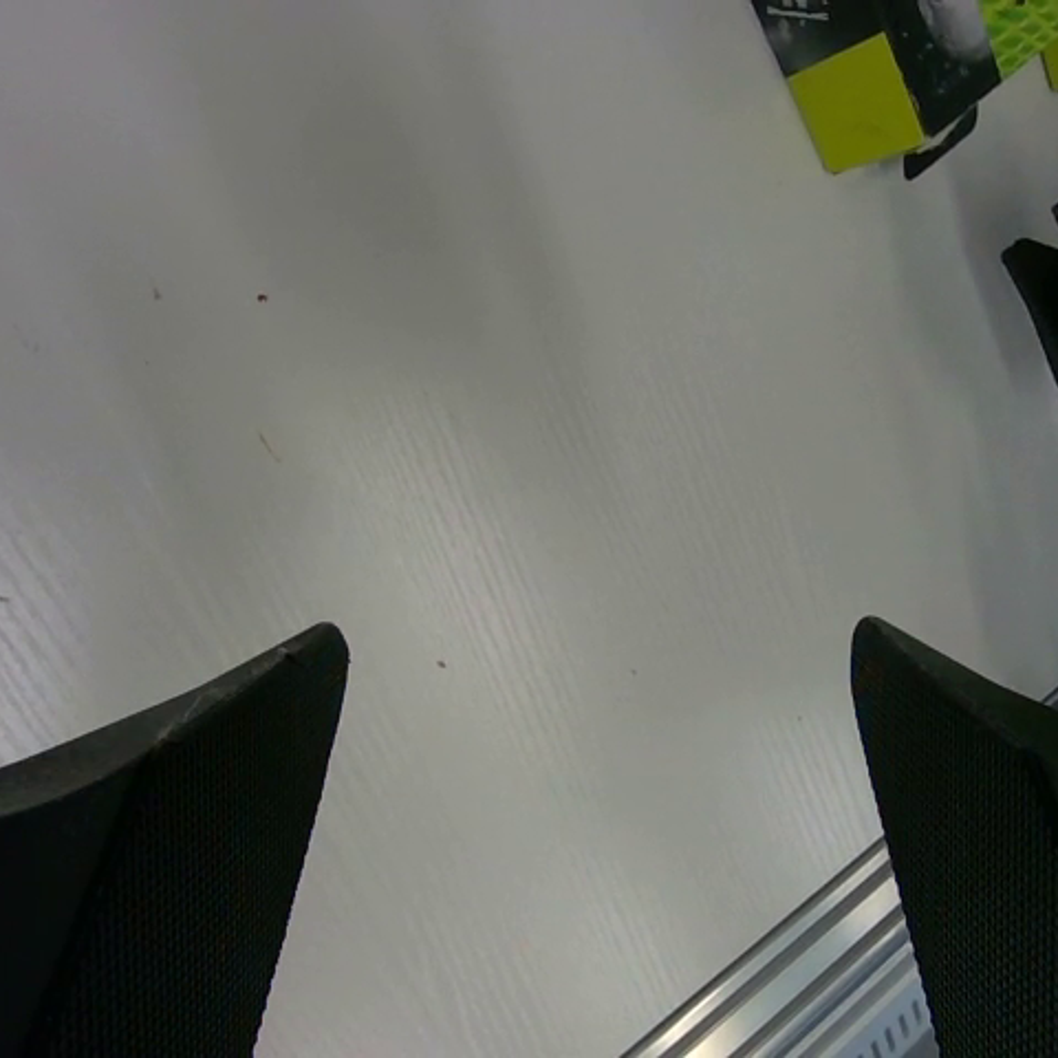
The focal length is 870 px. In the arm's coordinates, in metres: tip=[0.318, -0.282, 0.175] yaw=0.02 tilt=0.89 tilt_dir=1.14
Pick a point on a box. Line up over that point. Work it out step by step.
Box: pixel (882, 71)
Going straight down, the gripper lands at: (364, 545)
Error right in the image ≈ 0.182 m
Error up in the image ≈ 0.169 m
Image right, in the arm's axes = (cos(yaw), sin(yaw)) = (cos(0.02), sin(0.02)) = (1.000, 0.020)
Image up, in the arm's axes = (-sin(yaw), cos(yaw)) = (-0.020, 1.000)
Move = error right × image right + error up × image up = 0.182 × (1.000, 0.020) + 0.169 × (-0.020, 1.000) = (0.179, 0.173) m
Goal = tip + move = (0.318, -0.282) + (0.179, 0.173) = (0.497, -0.109) m
Distance to move = √(0.179² + 0.173²) = 0.249 m
Lined up to begin with (within 0.02 m)? 0.249 ≥ 0.02, so no
